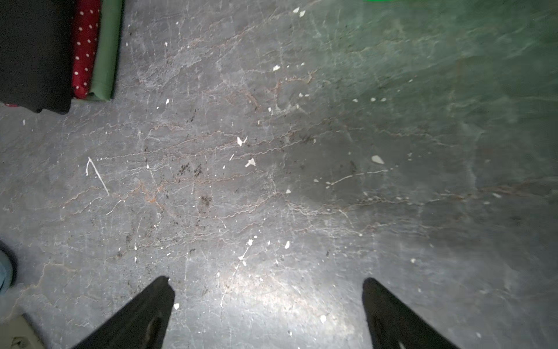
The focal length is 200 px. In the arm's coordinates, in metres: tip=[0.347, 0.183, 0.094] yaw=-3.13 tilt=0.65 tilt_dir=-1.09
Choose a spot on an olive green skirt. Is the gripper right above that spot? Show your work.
Olive green skirt: pixel (106, 48)
Spot straight below the gripper: (300, 247)
Error right in the image ≈ -0.245 m
Error up in the image ≈ 0.217 m
Image right, in the arm's axes = (cos(yaw), sin(yaw)) = (cos(-3.13), sin(-3.13)) = (-1.000, -0.012)
Image up, in the arm's axes = (-sin(yaw), cos(yaw)) = (0.012, -1.000)
Move = error right × image right + error up × image up = -0.245 × (-1.000, -0.012) + 0.217 × (0.012, -1.000) = (0.248, -0.214) m
Goal = tip + move = (0.347, 0.183) + (0.248, -0.214) = (0.595, -0.031) m
Distance to move = √(0.248² + (-0.214)²) = 0.328 m
Lined up (within 0.02 m)? 0.328 ≥ 0.02, so no
